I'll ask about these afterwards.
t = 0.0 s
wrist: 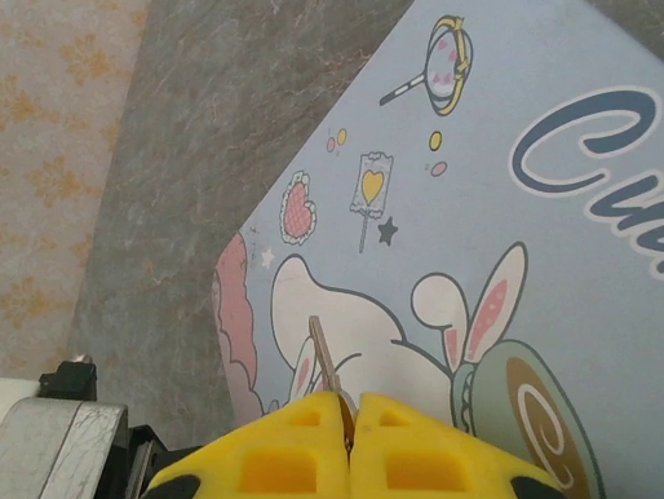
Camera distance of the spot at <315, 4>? around 284 millimetres
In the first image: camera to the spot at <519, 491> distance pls around 62 millimetres
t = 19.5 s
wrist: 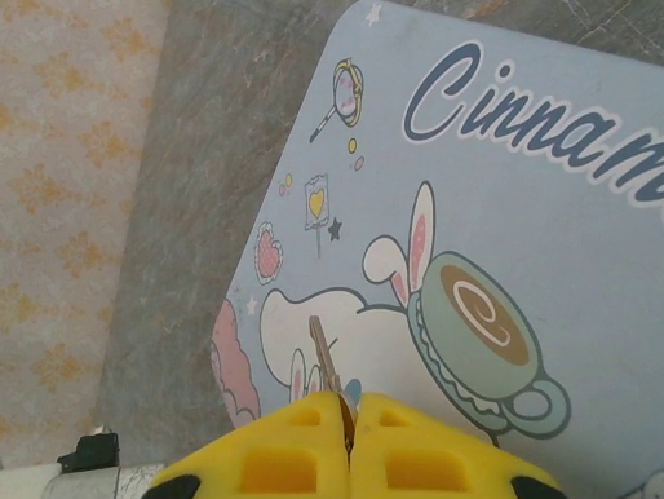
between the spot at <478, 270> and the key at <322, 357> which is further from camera the key at <322, 357>
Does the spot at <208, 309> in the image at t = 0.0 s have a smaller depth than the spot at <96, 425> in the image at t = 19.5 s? yes
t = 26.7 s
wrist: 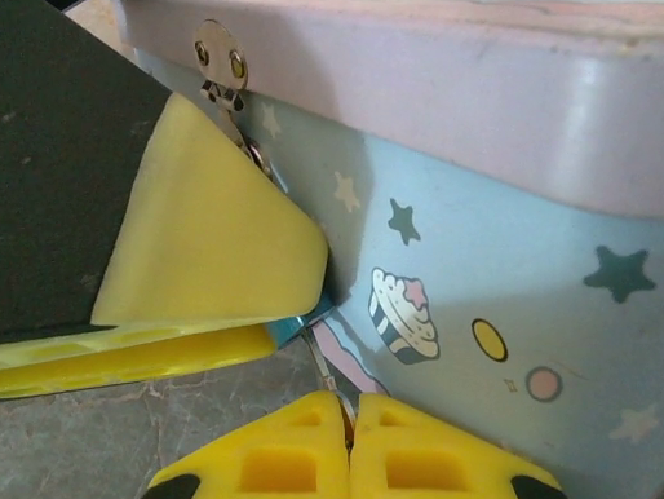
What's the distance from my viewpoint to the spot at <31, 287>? around 62 millimetres
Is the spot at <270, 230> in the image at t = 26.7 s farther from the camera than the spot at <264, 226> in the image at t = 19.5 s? no
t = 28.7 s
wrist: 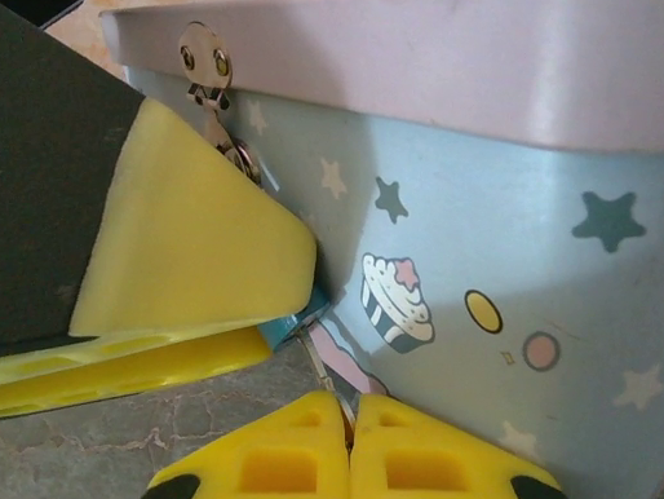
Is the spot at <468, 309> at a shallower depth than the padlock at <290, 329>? yes
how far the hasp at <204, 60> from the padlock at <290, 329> around 54 millimetres
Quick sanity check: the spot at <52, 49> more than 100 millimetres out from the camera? no
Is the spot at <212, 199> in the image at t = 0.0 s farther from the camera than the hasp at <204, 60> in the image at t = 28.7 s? yes
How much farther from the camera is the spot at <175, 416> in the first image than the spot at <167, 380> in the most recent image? 228 millimetres
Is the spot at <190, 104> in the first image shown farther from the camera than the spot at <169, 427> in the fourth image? yes
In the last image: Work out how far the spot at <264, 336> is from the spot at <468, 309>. around 48 millimetres
